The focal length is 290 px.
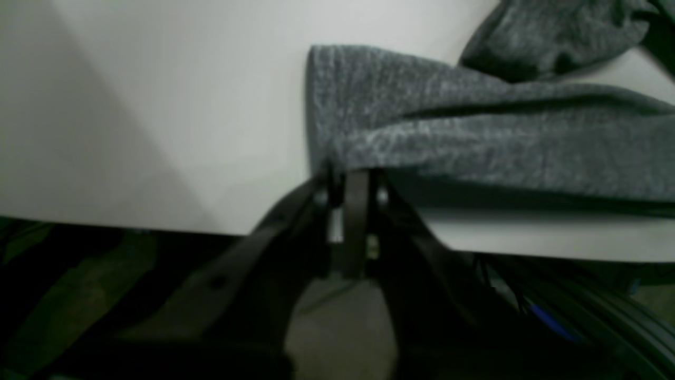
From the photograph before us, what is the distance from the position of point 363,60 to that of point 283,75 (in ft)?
0.12

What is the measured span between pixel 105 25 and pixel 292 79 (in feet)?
0.26

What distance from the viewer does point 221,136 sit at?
133 millimetres

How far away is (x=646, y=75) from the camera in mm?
148

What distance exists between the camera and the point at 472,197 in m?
0.15

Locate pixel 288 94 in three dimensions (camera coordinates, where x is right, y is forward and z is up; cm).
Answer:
(-2.5, 13.0, 4.5)

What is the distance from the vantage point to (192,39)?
0.12 meters

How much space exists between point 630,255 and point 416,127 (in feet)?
0.58

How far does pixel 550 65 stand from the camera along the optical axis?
0.427ft

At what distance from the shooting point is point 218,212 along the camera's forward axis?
0.14 metres

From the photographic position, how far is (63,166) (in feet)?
0.43

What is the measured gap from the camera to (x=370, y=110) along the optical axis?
12.5 cm

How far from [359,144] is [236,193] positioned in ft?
0.22

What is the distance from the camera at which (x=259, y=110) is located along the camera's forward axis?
13.1 centimetres

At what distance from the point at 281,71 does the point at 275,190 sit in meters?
0.06

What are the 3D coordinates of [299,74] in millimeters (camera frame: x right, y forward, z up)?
(-20, 128, 53)

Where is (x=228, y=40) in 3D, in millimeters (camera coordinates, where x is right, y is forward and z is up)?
(-49, 122, 65)

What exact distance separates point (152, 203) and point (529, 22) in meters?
0.20
